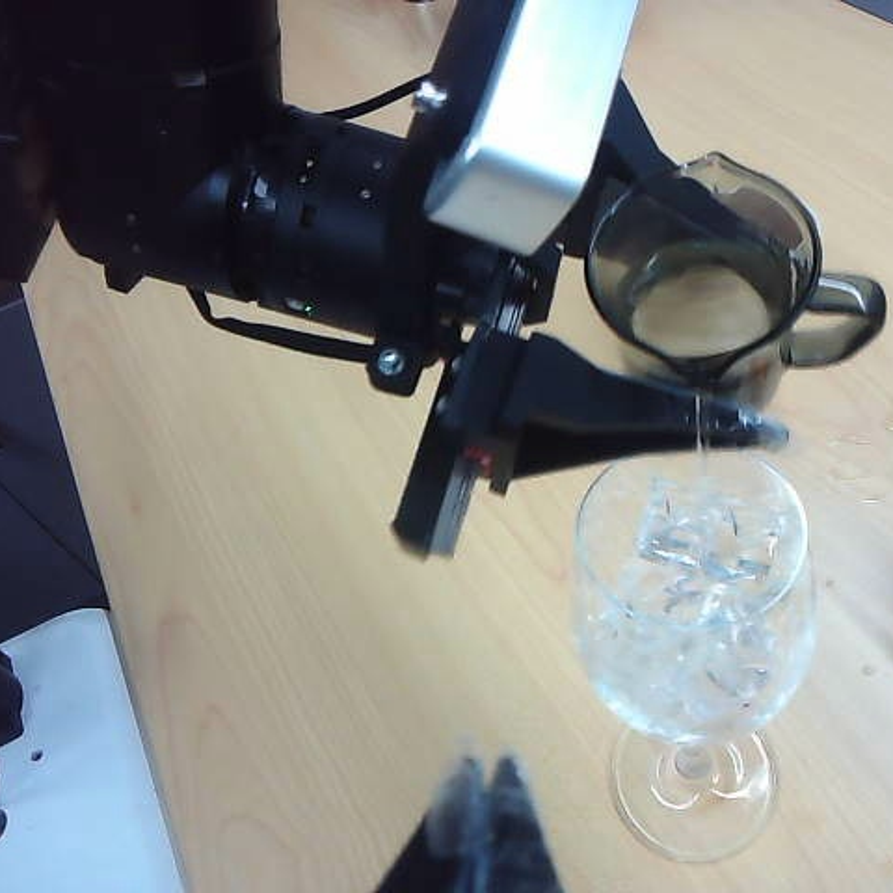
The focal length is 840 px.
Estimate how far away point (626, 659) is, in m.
0.249
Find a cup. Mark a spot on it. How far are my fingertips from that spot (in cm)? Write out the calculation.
Where the fingertips would meet: pixel (489, 773), depth ≈ 9.6 cm
Cup: pixel (704, 259), depth ≈ 22.6 cm
Ahead = object depth - fingertip depth = 22.6 - 9.6 = 13.0 cm
Right of the fingertips ≈ 4.5 cm
Down from the fingertips ≈ -8.6 cm
Straight-line distance = sqrt(ahead^2 + right^2 + down^2) = sqrt(13.0^2 + 4.5^2 + (-8.6)^2) = 16.2 cm
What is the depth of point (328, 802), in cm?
39.9
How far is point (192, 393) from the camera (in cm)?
59.0
